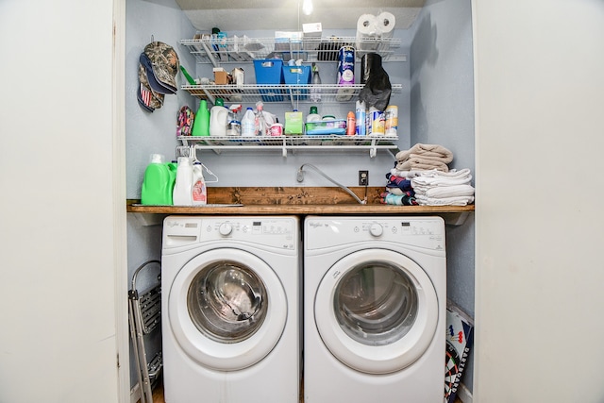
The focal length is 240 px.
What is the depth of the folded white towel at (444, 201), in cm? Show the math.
Opposite edges: (415, 200), (474, 200)
Physical span ≈ 27.9 cm
Span in pixels = 474 − 415 = 59 px
Distance from the camera = focal length × physical span ÷ span in pixels = 240 × 27.9 ÷ 59 = 113.5 cm
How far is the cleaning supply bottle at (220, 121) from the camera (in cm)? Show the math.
Opposite edges: (220, 105), (217, 136)
Physical span ≈ 22.0 cm
Span in pixels = √((220 − 217)² + (136 − 105)²) = 31 px
Distance from the camera = focal length × physical span ÷ span in pixels = 240 × 22.0 ÷ 31 = 170.3 cm
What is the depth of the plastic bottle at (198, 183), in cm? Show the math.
Opposite edges: (199, 161), (199, 205)
Physical span ≈ 24.7 cm
Span in pixels = 205 − 161 = 44 px
Distance from the camera = focal length × physical span ÷ span in pixels = 240 × 24.7 ÷ 44 = 134.7 cm
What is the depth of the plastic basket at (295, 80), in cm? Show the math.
Opposite edges: (296, 65), (296, 100)
Physical span ≈ 24.1 cm
Span in pixels = 100 − 65 = 35 px
Distance from the camera = focal length × physical span ÷ span in pixels = 240 × 24.1 ÷ 35 = 165.3 cm
